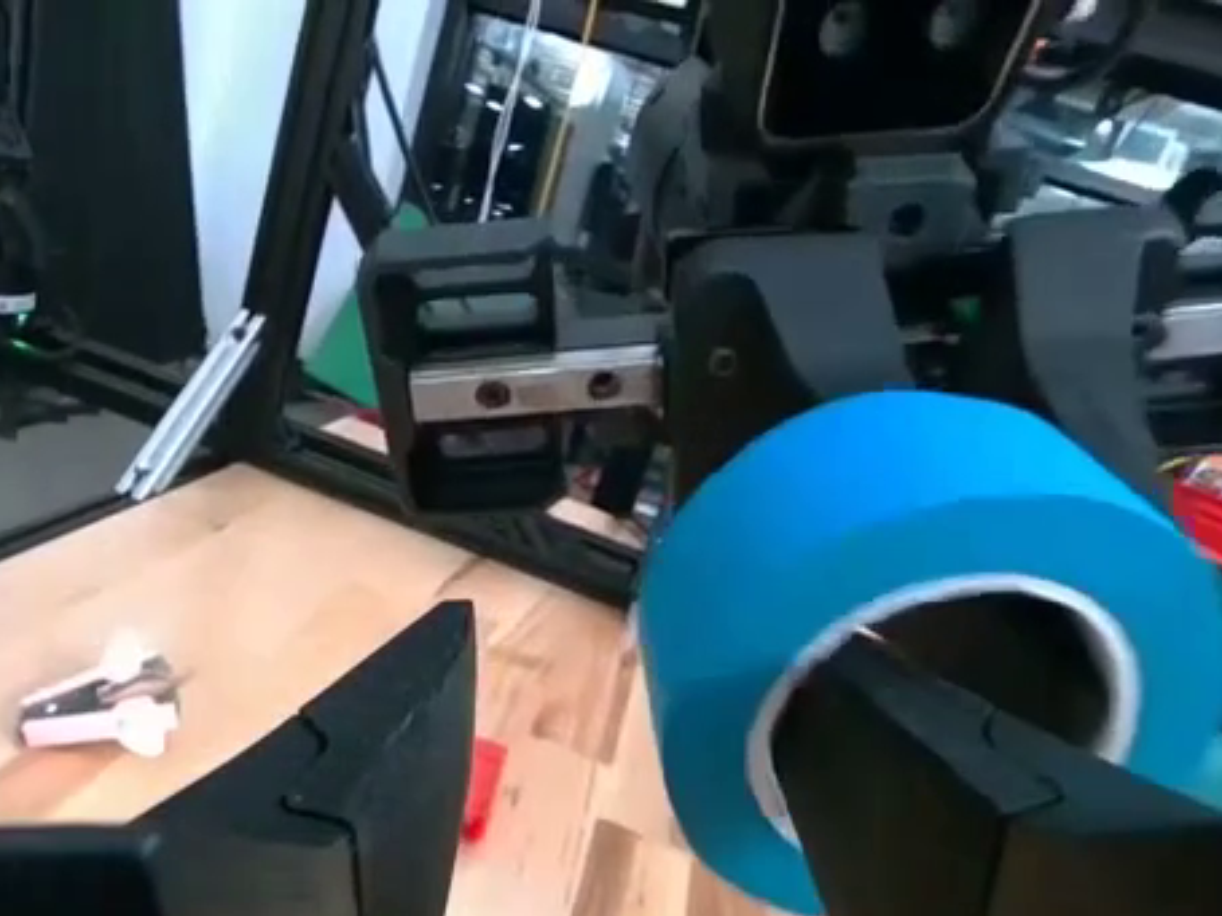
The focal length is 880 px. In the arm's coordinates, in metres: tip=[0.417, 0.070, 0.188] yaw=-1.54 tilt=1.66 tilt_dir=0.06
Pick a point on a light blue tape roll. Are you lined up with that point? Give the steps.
Light blue tape roll: at (901, 492)
Spot straight below the gripper: (625, 632)
Gap right in the image ~ 0.015 m
Gap up in the image ~ -0.020 m, after correcting for the viewing angle (in raw pixels, the point is above the landing spot)
Image right, in the arm's axes = (cos(yaw), sin(yaw)) = (cos(-1.54), sin(-1.54)) = (0.031, -1.000)
Image up, in the arm's axes = (-sin(yaw), cos(yaw)) = (1.000, 0.031)
Move = gap right * image right + gap up * image up = 0.015 * (0.031, -1.000) + (-0.020) * (1.000, 0.031) = (-0.020, -0.016) m
Goal = tip + move = (0.417, 0.070) + (-0.020, -0.016) = (0.397, 0.054) m
Distance to move = sqrt((-0.020)**2 + (-0.016)**2) = 0.026 m
Lined up (within 0.02 m)? 0.026 >= 0.02, so no
